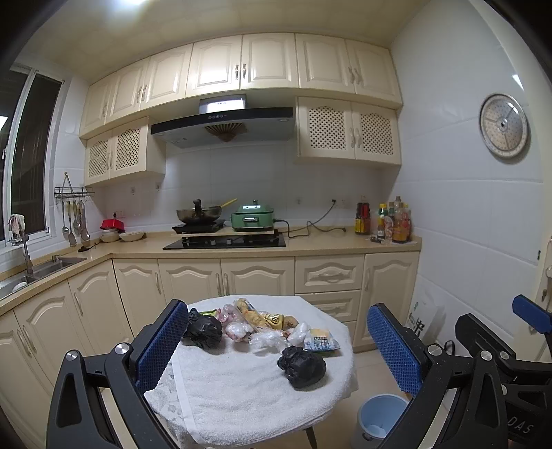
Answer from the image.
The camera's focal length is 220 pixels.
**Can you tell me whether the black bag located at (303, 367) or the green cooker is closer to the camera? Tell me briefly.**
It looks like the black bag is nearer.

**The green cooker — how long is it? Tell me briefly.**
Around 243 mm, longest side.

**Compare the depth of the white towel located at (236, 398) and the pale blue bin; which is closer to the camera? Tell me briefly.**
The white towel is nearer.

